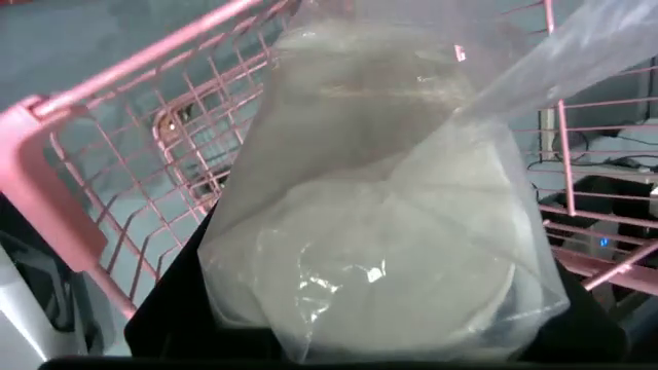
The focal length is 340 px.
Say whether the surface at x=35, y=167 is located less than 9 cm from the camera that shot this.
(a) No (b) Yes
a
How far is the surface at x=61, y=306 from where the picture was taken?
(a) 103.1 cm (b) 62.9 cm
b
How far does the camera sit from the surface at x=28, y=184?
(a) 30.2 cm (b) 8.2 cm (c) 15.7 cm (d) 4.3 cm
c
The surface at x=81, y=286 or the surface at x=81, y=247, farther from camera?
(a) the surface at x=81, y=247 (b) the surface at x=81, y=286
b
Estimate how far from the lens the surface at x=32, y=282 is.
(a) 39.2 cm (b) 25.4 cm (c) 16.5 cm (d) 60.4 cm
d
